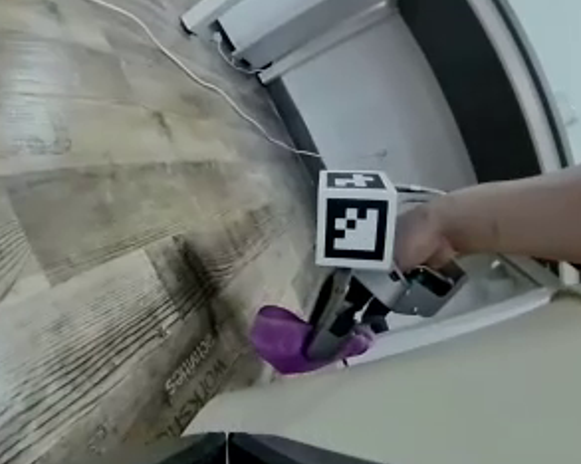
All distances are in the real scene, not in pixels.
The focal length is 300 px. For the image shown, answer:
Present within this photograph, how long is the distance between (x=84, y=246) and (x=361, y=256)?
0.24 metres

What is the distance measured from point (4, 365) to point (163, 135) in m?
0.38

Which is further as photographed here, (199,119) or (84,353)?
(199,119)

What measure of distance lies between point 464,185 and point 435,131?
0.28 metres

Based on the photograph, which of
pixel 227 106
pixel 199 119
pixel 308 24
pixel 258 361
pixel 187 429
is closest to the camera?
pixel 187 429

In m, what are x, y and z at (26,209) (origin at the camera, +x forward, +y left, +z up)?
(0.185, 0.206, 0.027)

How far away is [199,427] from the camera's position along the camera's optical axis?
0.815ft

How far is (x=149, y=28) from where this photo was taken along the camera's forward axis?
0.55 m

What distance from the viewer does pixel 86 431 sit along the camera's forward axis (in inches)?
6.06

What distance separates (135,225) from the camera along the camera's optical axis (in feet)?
0.98

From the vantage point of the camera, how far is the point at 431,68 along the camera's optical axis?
127.6 centimetres

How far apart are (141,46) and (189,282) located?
458 mm

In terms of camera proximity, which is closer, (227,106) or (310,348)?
(310,348)

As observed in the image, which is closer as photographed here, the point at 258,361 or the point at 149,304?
the point at 149,304

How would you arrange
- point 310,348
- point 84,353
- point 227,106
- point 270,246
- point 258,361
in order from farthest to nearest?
point 227,106 → point 270,246 → point 258,361 → point 310,348 → point 84,353

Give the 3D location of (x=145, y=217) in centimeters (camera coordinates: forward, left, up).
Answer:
(31.9, 16.3, 2.1)

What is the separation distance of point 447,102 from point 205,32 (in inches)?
40.61

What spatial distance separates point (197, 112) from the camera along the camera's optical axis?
22.98 inches

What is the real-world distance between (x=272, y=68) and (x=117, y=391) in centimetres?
152.6

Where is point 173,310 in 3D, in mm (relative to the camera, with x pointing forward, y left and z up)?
(299, 125, -83)

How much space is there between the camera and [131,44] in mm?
454

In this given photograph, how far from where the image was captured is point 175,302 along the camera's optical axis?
307mm

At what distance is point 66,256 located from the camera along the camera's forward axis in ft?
0.67
